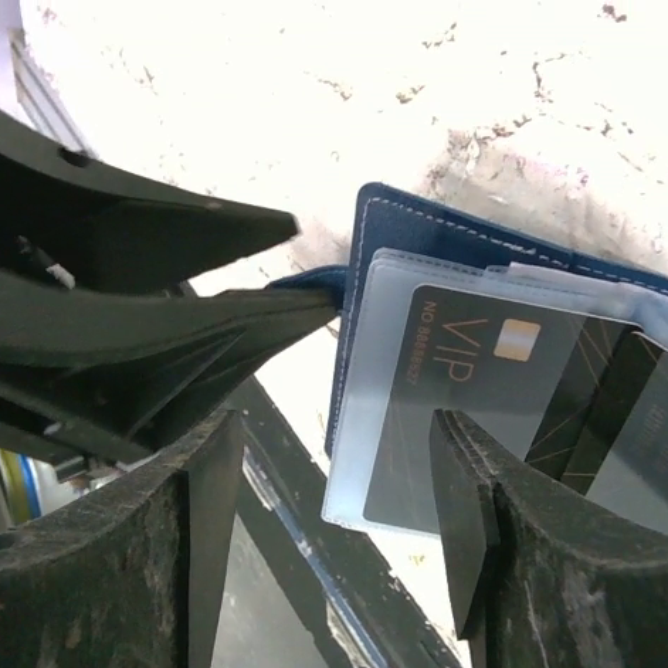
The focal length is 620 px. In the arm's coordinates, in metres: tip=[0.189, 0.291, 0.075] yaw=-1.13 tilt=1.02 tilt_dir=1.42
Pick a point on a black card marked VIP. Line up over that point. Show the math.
Black card marked VIP: at (470, 383)
Going straight down, the gripper lands at: (389, 401)
Error right in the picture: about 0.014 m
Error up in the picture: about 0.007 m
Picture right, in the arm's axes = (cos(yaw), sin(yaw)) = (cos(-1.13), sin(-1.13)) = (0.427, -0.904)
Picture up, in the arm's axes = (-sin(yaw), cos(yaw)) = (0.904, 0.427)
Move = error right * picture right + error up * picture up = 0.014 * (0.427, -0.904) + 0.007 * (0.904, 0.427) = (0.012, -0.010) m
Goal = tip + move = (0.189, 0.291) + (0.012, -0.010) = (0.201, 0.281) m
Length of the move = sqrt(0.012^2 + (-0.010)^2) = 0.016 m
Lined up to begin with (within 0.02 m)? 0.016 < 0.02, so yes
